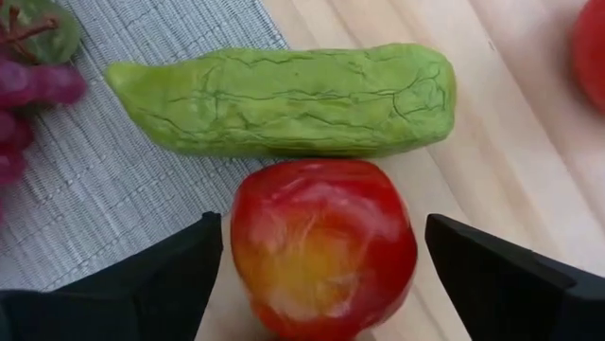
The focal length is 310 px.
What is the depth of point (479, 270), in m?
0.079
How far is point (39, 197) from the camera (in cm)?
14.0
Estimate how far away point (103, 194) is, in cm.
14.0
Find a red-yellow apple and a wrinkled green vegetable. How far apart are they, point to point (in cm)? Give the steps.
Red-yellow apple: at (321, 247), depth ≈ 8.6 cm
Wrinkled green vegetable: at (283, 99), depth ≈ 10.3 cm
Difference in the image plane ≈ 4.7 cm
Depth difference = 10.3 − 8.6 = 1.7 cm
Total distance = √(difference in the image plane² + depth difference²) = √(4.7² + 1.7²) = 5.0 cm
